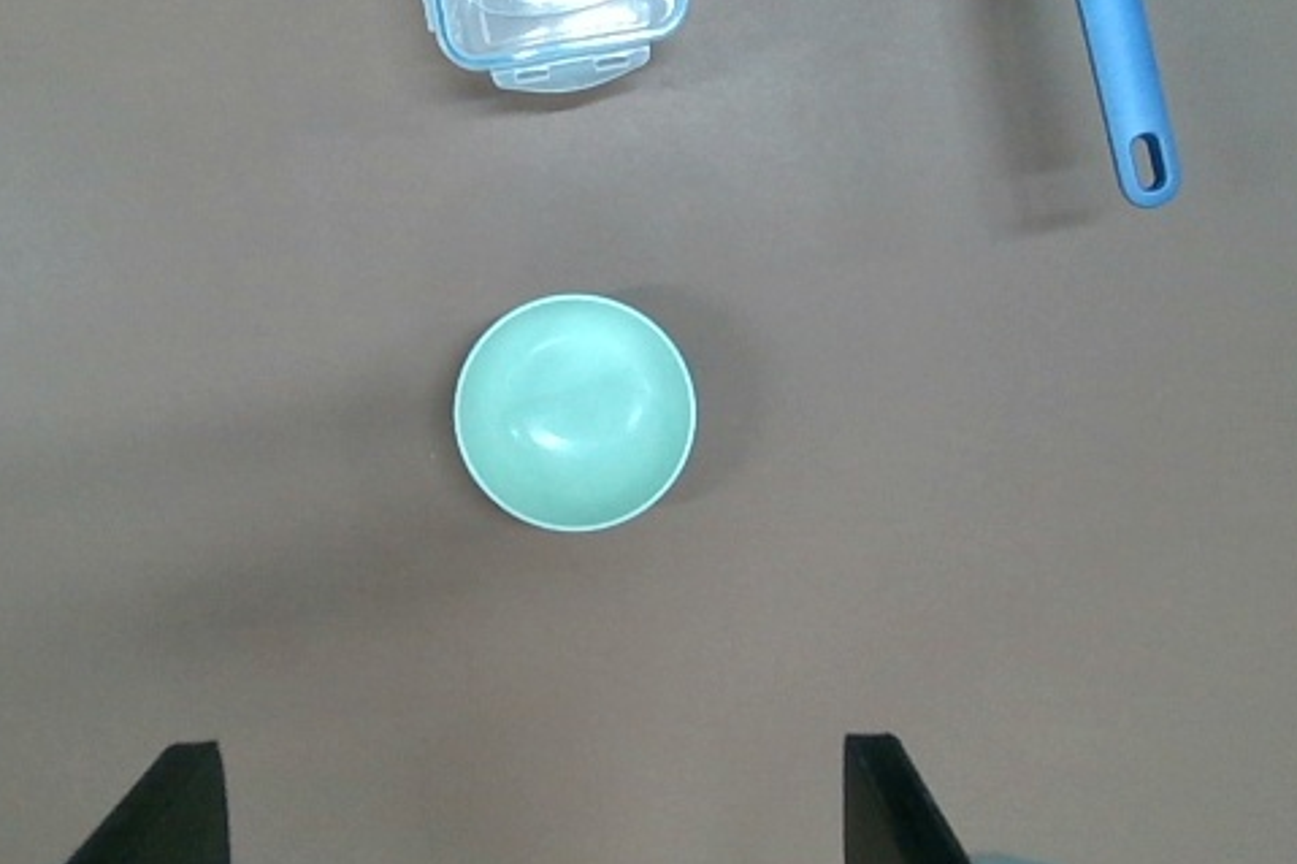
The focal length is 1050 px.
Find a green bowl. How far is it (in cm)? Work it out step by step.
Position in the image: (578, 391)
Opposite edges: (456, 413), (694, 413)
Size in the image = 694 - 456 = 238 px
Actual size ≈ 13.9 cm
Distance = focal length · actual size / size in the image = 1050 · 13.9 / 238 = 61.3 cm
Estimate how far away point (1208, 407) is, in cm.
63.3
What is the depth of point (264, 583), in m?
0.655
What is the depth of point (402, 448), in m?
0.642
